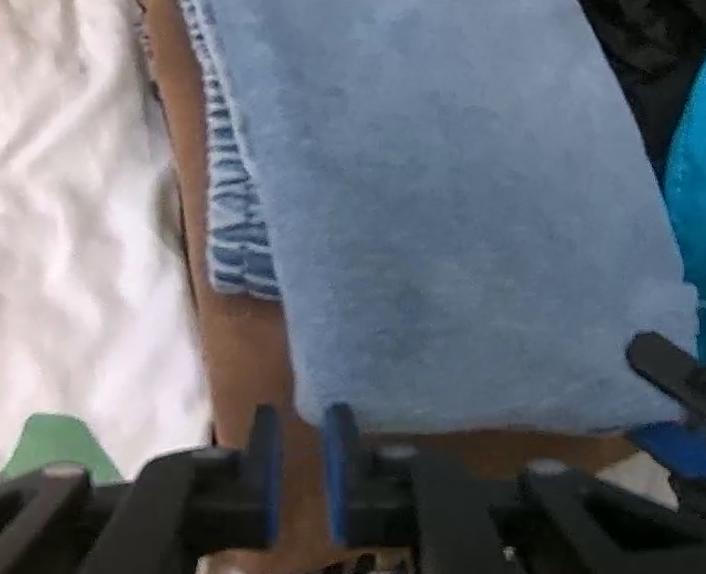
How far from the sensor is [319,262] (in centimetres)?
18.3

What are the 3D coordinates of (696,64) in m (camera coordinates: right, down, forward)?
(0.233, -0.144, 0.389)

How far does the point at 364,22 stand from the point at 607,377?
0.157 meters

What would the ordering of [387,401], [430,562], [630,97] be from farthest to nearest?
[630,97] → [387,401] → [430,562]

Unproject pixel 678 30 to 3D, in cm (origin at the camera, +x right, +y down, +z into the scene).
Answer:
(22.1, -16.6, 38.7)

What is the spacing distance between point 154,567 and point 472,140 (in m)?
0.201

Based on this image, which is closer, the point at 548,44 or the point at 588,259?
the point at 588,259

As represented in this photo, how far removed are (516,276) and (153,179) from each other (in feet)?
0.644

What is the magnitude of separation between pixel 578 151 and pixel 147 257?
0.685 ft

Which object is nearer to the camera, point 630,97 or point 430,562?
point 430,562

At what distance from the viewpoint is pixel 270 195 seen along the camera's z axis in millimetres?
186

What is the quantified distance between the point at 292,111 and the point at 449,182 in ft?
0.196

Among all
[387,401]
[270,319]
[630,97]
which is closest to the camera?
[387,401]

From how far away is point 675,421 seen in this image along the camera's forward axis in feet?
0.805

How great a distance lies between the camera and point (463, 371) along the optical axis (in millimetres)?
194

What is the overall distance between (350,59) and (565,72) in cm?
15.4

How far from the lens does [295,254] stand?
0.183 metres

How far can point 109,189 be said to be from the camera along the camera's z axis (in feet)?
1.041

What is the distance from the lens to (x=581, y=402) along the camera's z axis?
218 mm

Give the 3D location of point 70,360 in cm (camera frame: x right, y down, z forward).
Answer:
(-12.5, 3.4, 27.9)

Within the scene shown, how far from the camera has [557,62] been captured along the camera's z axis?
31.9 cm

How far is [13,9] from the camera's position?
1.057ft

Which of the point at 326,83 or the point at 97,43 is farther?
the point at 97,43
